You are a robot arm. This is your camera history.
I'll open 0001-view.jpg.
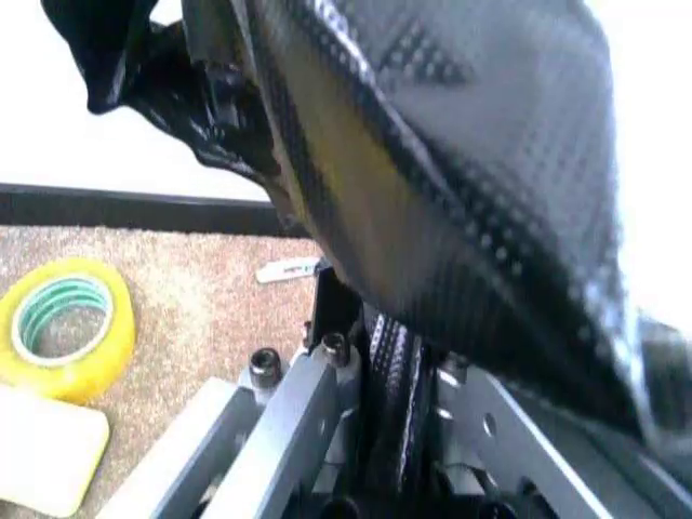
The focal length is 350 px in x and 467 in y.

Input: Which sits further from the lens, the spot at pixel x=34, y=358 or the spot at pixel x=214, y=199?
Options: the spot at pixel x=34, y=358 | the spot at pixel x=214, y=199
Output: the spot at pixel x=214, y=199
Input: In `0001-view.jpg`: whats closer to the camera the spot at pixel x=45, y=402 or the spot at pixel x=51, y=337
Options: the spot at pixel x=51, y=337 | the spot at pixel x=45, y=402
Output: the spot at pixel x=45, y=402
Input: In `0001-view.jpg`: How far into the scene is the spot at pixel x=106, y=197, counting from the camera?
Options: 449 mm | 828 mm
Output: 449 mm
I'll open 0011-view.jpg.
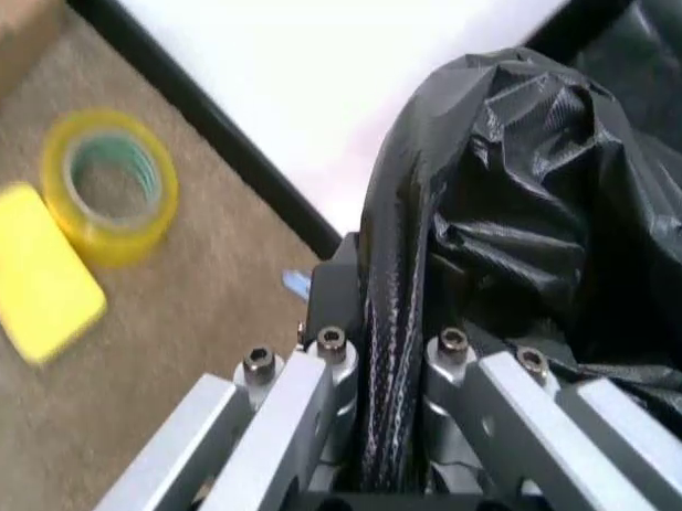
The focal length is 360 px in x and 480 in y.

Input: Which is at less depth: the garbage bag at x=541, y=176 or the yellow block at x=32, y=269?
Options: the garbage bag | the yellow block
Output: the garbage bag
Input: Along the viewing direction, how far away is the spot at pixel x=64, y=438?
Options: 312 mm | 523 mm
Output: 312 mm
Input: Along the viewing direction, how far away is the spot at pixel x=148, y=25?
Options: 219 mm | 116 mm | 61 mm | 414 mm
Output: 414 mm
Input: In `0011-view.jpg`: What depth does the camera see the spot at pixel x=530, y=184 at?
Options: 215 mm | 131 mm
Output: 131 mm
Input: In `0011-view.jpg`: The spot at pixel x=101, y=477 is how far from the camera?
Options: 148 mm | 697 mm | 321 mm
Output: 321 mm
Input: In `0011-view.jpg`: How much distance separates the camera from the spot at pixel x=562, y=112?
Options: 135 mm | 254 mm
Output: 135 mm
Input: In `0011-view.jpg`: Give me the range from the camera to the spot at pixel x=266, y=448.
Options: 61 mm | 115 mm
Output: 61 mm
